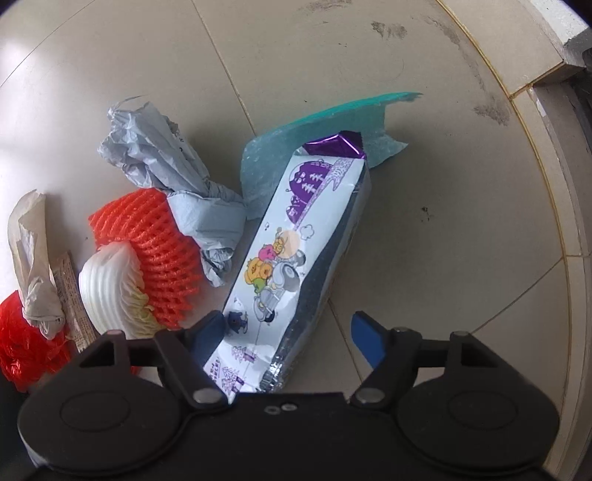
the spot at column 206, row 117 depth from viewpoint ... 7.2 in
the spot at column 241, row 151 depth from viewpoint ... 7.3 in
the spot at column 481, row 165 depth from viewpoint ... 7.4 in
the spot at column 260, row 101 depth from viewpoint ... 7.2 in
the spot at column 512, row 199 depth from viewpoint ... 7.5 in
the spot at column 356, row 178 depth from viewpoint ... 4.9 in
